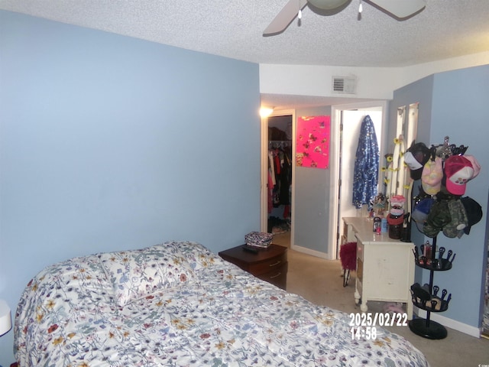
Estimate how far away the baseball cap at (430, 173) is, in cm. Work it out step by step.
Edge pixels: (436, 156), (429, 194)
Physical size ≈ 31.2 cm
Apparent size = √((436 - 429)² + (194 - 156)²) = 39 px
Focal length ≈ 340 px
Distance from the camera = focal length · physical size / apparent size = 340 · 31.2 / 39 = 272.0 cm
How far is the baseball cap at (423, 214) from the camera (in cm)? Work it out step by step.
Edge pixels: (432, 197), (420, 231)
Physical size ≈ 29.7 cm
Apparent size = √((432 - 420)² + (231 - 197)²) = 36 px
Distance from the camera = focal length · physical size / apparent size = 340 · 29.7 / 36 = 280.5 cm
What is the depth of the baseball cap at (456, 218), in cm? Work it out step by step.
Edge pixels: (459, 199), (451, 238)
Physical size ≈ 31.4 cm
Apparent size = √((459 - 451)² + (238 - 199)²) = 40 px
Distance from the camera = focal length · physical size / apparent size = 340 · 31.4 / 40 = 266.9 cm
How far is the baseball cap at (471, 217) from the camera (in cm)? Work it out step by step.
Edge pixels: (465, 196), (468, 234)
Physical size ≈ 30.0 cm
Apparent size = √((468 - 465)² + (234 - 196)²) = 38 px
Distance from the camera = focal length · physical size / apparent size = 340 · 30.0 / 38 = 268.4 cm
